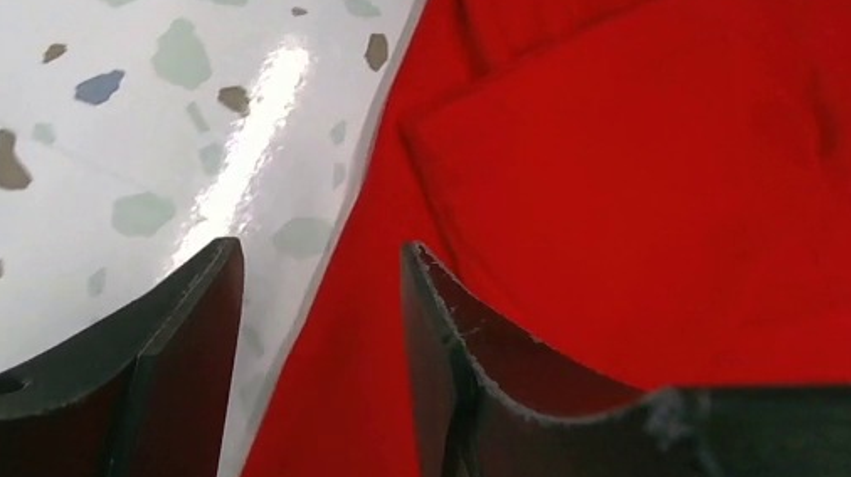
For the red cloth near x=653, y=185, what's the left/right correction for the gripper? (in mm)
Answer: Roughly 114 mm to the right for the red cloth near x=653, y=185.
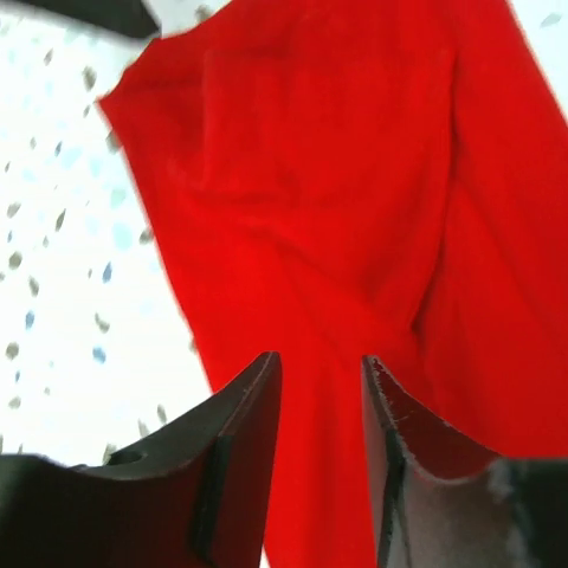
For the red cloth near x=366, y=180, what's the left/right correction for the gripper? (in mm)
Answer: Roughly 19 mm to the right for the red cloth near x=366, y=180.
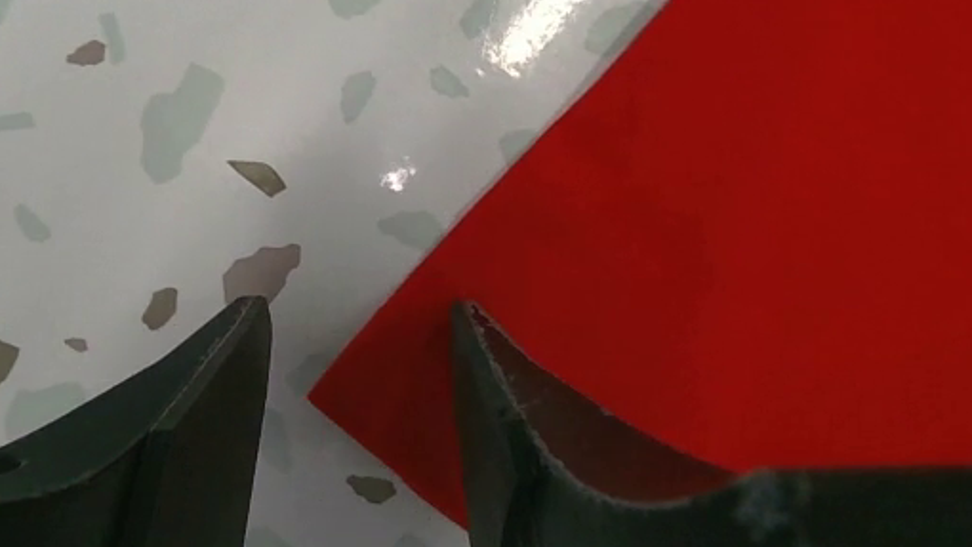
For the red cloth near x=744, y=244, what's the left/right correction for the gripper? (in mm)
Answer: Roughly 77 mm to the right for the red cloth near x=744, y=244.
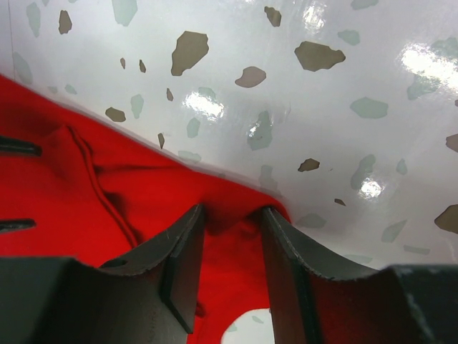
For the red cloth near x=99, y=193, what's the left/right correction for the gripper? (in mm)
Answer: Roughly 82 mm to the left for the red cloth near x=99, y=193.
